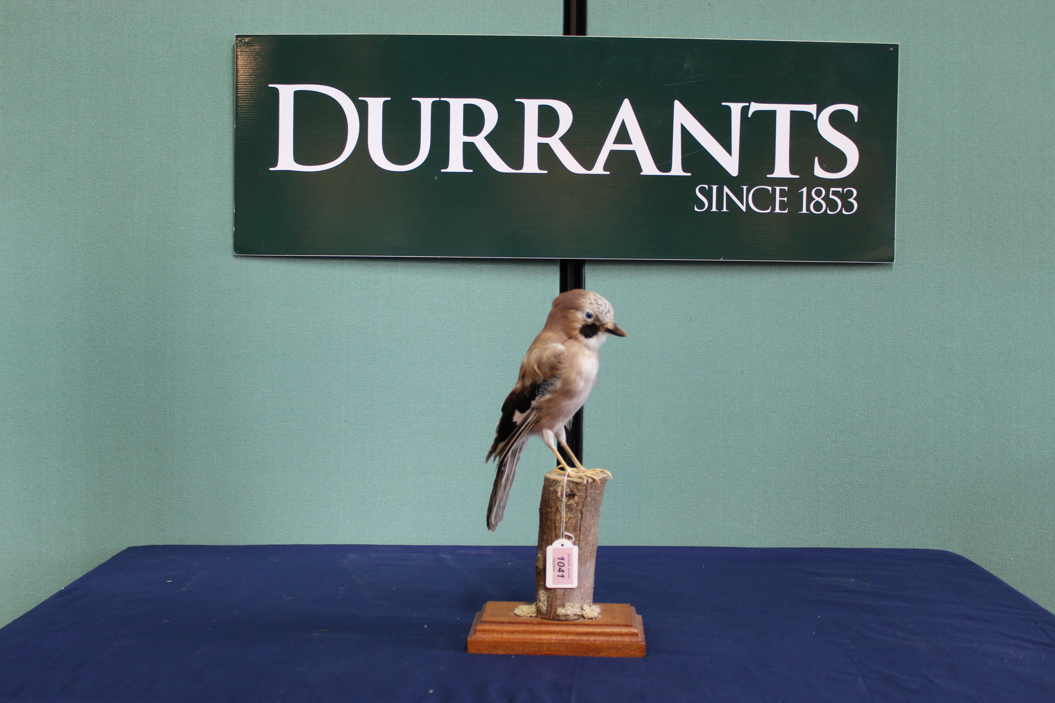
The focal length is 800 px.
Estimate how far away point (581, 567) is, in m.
0.934
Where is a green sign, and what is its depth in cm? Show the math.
Pixel: (567, 145)
Endpoints: (239, 145), (894, 151)
Size in the image = √((894 - 239)² + (151 - 145)²) = 655 px
Actual size ≈ 102.7 cm
Distance = focal length · actual size / size in the image = 800 · 102.7 / 655 = 125.4 cm
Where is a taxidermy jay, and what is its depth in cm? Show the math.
Pixel: (551, 389)
Endpoints: (487, 528), (593, 294)
Size in the image = √((593 - 487)² + (528 - 294)²) = 257 px
Actual size ≈ 30.0 cm
Distance = focal length · actual size / size in the image = 800 · 30.0 / 257 = 93.4 cm
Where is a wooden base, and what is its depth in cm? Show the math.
Pixel: (556, 632)
Endpoints: (469, 632), (642, 634)
Size in the image = √((642 - 469)² + (634 - 632)²) = 173 px
Actual size ≈ 19.8 cm
Distance = focal length · actual size / size in the image = 800 · 19.8 / 173 = 91.6 cm
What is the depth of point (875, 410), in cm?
130.3
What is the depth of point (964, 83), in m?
1.282
